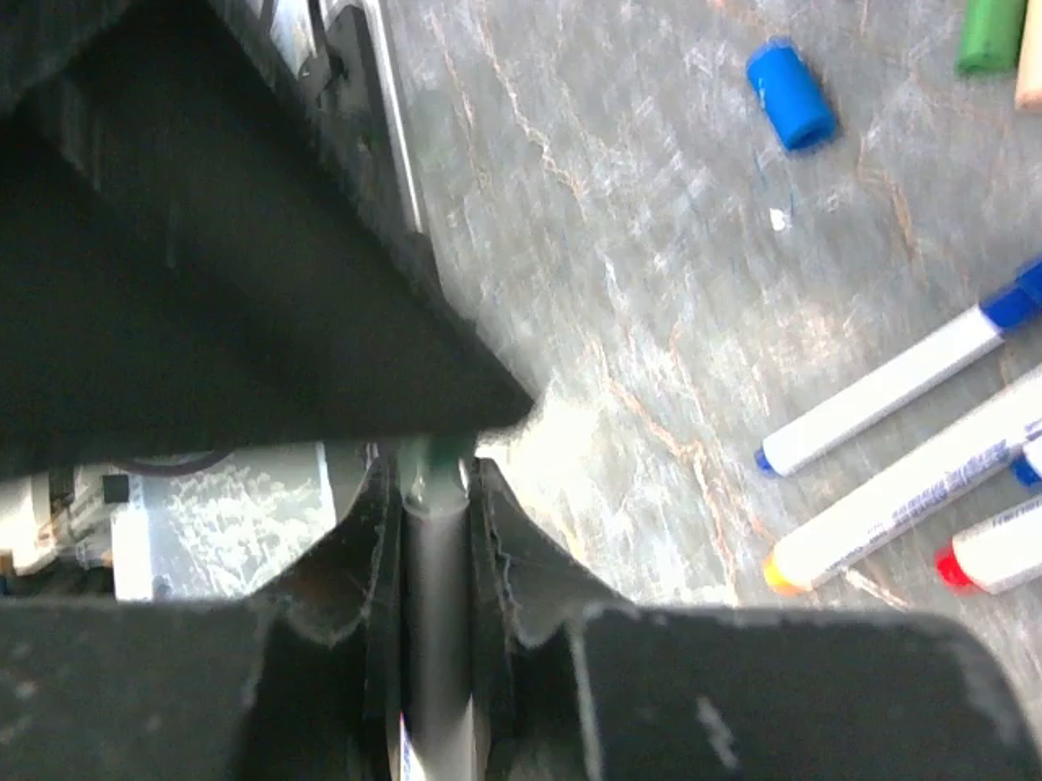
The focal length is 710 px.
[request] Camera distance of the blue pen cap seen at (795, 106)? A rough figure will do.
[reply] About 8 in.
